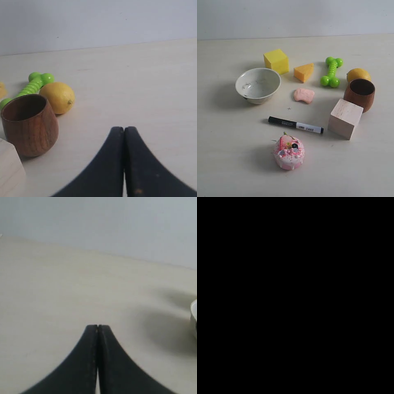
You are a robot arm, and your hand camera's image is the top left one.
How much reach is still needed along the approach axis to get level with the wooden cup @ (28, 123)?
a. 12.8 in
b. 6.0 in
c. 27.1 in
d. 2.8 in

b. 6.0 in

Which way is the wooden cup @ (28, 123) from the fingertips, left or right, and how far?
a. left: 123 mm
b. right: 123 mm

a. left: 123 mm

